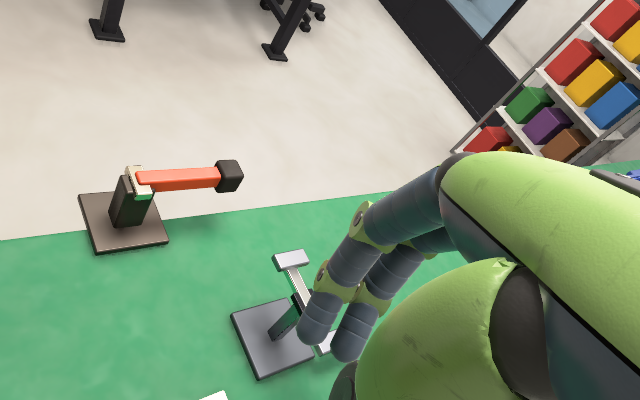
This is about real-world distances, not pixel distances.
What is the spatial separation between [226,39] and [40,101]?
121.9 centimetres

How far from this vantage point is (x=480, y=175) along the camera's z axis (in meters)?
0.105

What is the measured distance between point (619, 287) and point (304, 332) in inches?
5.83

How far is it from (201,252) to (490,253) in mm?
740

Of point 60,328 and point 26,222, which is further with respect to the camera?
point 26,222

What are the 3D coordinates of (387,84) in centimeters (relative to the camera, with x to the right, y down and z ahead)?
(49.6, -84.9, 351.1)

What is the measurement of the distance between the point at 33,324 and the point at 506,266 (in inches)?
26.24

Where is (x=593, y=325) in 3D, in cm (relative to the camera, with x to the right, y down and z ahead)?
(3.5, 1.6, 6.1)

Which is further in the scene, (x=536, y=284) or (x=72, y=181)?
(x=72, y=181)

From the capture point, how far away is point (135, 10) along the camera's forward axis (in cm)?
255.1

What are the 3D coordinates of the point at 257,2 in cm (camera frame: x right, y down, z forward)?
(-43.1, -136.2, 329.4)

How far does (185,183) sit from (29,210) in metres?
1.153

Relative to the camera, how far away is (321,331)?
0.641 feet

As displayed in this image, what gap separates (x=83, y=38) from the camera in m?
2.221

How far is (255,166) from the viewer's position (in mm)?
2264

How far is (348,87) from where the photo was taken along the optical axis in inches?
125.60

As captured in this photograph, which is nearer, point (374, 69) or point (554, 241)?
point (554, 241)

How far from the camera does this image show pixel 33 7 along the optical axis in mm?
2183

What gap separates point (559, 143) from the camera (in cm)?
285.8

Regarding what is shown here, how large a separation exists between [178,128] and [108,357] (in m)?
1.674

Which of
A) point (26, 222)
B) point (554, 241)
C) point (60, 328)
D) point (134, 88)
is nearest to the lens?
point (554, 241)

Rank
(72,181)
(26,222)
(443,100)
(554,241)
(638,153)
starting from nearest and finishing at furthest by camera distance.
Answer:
1. (554,241)
2. (26,222)
3. (72,181)
4. (443,100)
5. (638,153)

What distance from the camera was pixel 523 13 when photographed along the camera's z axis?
575.6 centimetres
